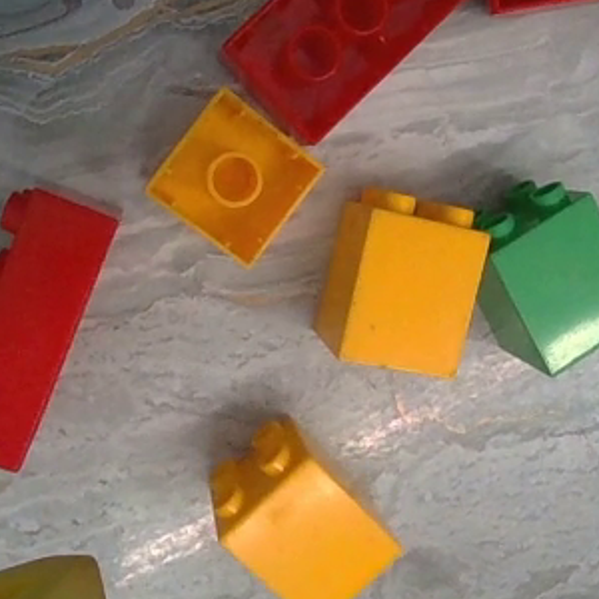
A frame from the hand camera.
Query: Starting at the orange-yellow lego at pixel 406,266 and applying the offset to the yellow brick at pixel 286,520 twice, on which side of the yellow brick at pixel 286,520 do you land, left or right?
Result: left
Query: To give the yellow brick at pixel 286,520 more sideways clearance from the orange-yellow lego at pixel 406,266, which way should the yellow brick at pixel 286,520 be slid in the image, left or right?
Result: left
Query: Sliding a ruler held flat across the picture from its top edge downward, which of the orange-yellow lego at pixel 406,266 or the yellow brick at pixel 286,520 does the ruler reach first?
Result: the orange-yellow lego
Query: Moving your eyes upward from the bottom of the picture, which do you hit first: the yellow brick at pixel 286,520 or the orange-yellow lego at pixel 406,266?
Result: the yellow brick
